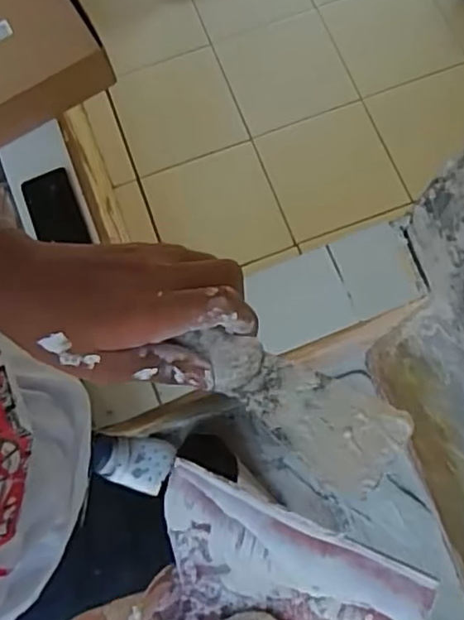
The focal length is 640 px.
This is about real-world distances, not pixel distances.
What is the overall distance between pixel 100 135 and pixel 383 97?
2.430 feet

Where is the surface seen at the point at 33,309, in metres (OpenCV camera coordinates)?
(-0.107, -0.001, 0.343)

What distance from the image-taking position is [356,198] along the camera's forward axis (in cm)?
154.6

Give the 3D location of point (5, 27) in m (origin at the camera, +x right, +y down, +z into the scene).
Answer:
(-0.347, -0.432, 0.928)

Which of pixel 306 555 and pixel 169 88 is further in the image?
pixel 169 88

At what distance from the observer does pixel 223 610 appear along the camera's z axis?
1.051 ft

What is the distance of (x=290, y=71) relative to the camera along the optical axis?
64.26 inches

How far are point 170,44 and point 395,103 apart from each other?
2.029 ft

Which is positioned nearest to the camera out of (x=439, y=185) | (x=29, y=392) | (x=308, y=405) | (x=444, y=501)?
(x=308, y=405)

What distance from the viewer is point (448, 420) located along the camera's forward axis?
3.545ft

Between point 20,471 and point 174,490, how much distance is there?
0.632 ft

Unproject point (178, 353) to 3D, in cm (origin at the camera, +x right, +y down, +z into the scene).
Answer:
(-3.0, 2.2, 35.2)

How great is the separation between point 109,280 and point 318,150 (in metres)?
1.32

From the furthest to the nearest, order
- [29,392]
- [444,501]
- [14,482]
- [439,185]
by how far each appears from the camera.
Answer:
[444,501] → [439,185] → [29,392] → [14,482]

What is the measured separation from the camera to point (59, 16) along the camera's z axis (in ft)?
3.18

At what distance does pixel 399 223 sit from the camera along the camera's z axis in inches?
36.50

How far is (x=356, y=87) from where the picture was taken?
161.4cm

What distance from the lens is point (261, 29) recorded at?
1.65 m

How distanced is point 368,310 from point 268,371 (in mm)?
577

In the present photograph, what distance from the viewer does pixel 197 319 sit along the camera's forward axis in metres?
0.34

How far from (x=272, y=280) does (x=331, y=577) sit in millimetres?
650

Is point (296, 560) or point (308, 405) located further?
point (308, 405)

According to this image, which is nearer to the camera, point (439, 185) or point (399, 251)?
point (439, 185)
